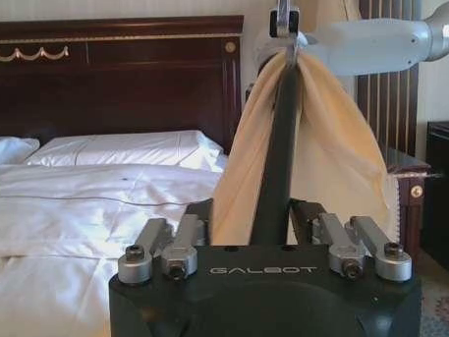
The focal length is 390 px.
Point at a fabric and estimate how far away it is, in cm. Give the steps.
Location: (188, 149)
Edges: (44, 145), (222, 151)
Span in the image = √((222 - 44)² + (151 - 145)²) = 178 px
True span ≈ 72.4 cm
Distance = focal length × true span / span in the image = 390 × 72.4 / 178 = 158.6 cm
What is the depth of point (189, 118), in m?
1.83
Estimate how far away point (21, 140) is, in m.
1.76
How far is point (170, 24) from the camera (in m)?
1.76
